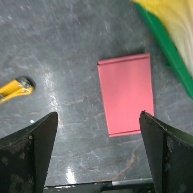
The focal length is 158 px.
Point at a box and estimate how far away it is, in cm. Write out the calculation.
Position in the image: (125, 94)
Edge pixels: (123, 57), (133, 133)
Size in the image = sqrt((133 - 123)^2 + (133 - 57)^2) = 77 px
Real size: about 12.9 cm
Distance from the camera = focal length * real size / size in the image = 158 * 12.9 / 77 = 26.5 cm
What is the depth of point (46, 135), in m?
0.119
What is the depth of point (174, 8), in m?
0.164
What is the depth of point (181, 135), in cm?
9.7
